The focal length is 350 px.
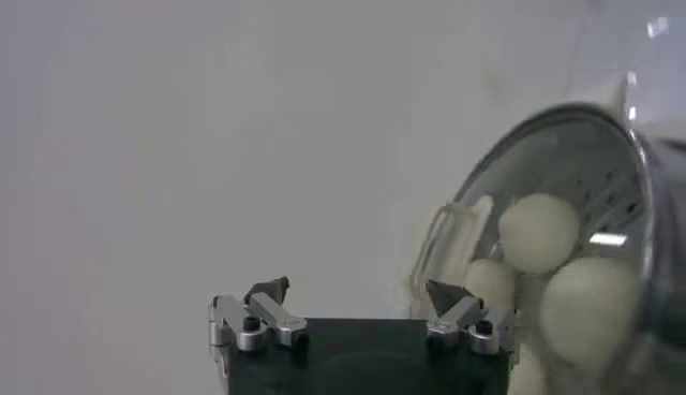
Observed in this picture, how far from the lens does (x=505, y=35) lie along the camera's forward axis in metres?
0.69

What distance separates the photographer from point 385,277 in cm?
61.7

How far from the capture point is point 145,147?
0.58 metres

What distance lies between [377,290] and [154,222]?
391 millimetres

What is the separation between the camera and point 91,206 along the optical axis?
1.858 ft

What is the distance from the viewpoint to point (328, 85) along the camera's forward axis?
0.63 m

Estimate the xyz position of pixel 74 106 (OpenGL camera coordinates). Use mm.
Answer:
(-440, 150, -568)

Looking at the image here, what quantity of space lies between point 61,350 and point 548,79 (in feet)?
3.19

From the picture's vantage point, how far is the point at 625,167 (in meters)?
0.28

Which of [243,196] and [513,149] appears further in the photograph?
[243,196]

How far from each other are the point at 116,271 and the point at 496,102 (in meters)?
0.73

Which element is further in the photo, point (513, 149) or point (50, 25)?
point (50, 25)

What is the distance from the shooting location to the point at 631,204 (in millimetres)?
270

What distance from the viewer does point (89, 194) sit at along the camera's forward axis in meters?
0.57

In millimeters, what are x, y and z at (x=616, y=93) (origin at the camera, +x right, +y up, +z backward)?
(434, 167, -556)

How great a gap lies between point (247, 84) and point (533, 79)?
1.783 feet

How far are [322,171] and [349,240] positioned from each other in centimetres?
13.1

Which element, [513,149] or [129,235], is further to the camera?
[129,235]

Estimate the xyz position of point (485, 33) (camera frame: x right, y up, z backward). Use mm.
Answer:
(273, 321, -681)

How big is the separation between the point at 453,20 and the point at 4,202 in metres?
0.83

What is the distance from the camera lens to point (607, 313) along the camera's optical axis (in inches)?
8.14
